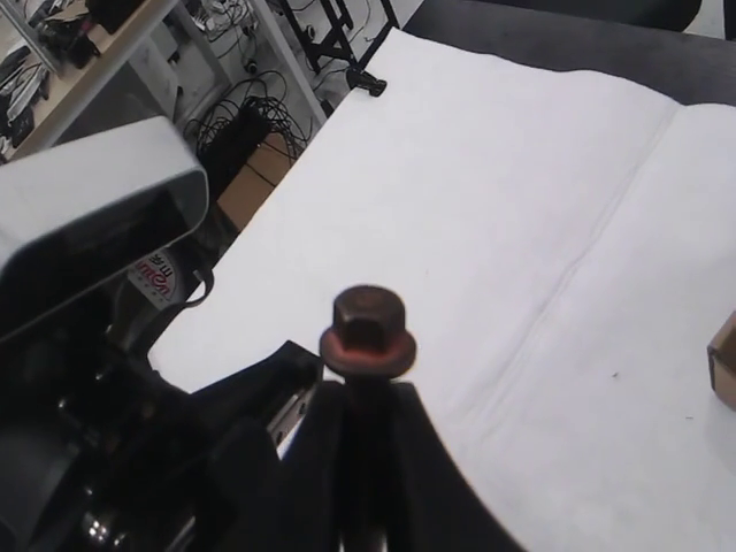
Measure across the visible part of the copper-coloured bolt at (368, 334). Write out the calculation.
True size ~ 1.5 cm
Opposite edges: (366, 375), (371, 287)
Apparent size = sqrt((371 - 366)**2 + (375 - 287)**2) = 88 px
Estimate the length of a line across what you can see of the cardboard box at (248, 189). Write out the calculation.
True size ~ 27.6 cm
Opposite edges: (228, 216), (285, 144)
Apparent size = sqrt((285 - 228)**2 + (216 - 144)**2) = 92 px
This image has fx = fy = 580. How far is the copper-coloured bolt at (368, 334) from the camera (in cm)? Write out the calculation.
Distance = focal length * true size / apparent size = 580 * 1.5 / 88 = 9.9 cm
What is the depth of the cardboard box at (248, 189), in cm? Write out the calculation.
Distance = focal length * true size / apparent size = 580 * 27.6 / 92 = 174.0 cm
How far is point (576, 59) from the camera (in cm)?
56.3
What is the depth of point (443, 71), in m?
0.639
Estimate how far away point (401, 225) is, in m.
0.545
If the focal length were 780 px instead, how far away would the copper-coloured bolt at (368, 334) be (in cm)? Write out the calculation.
Distance = focal length * true size / apparent size = 780 * 1.5 / 88 = 13.3 cm
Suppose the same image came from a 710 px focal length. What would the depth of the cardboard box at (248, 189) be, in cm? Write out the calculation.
Distance = focal length * true size / apparent size = 710 * 27.6 / 92 = 213.0 cm
